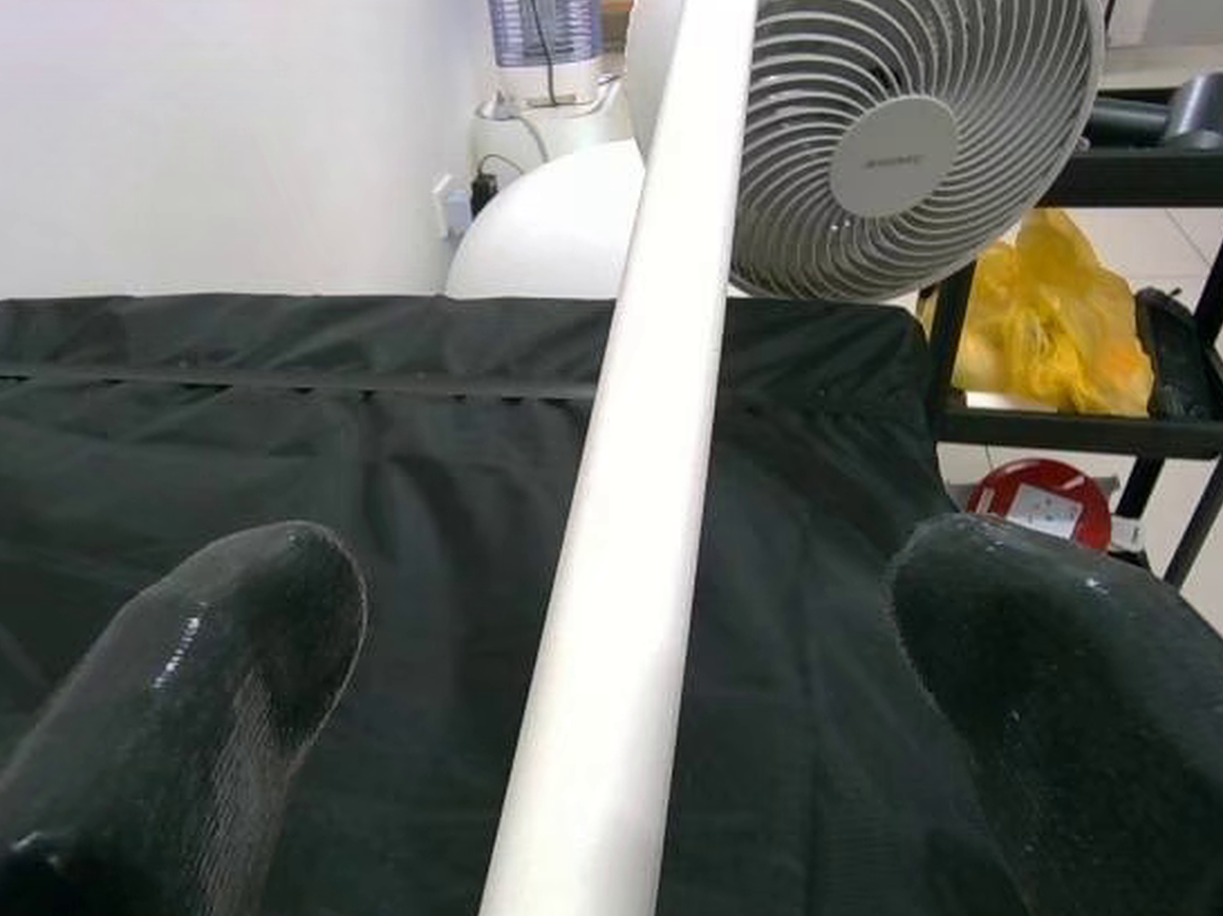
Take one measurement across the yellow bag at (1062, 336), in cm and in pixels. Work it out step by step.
True span: about 18.5 cm
Edges: (1048, 404), (1083, 235)
Span in the image = sqrt((1083 - 1048)^2 + (404 - 235)^2) = 173 px
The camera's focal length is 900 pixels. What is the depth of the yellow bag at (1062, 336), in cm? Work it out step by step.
Distance from the camera = focal length * true span / span in the image = 900 * 18.5 / 173 = 96.2 cm
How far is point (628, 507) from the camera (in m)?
0.24
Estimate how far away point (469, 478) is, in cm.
41.1
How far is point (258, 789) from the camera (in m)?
0.07
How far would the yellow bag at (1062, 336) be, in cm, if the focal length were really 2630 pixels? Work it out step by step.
Distance from the camera = focal length * true span / span in the image = 2630 * 18.5 / 173 = 281.2 cm
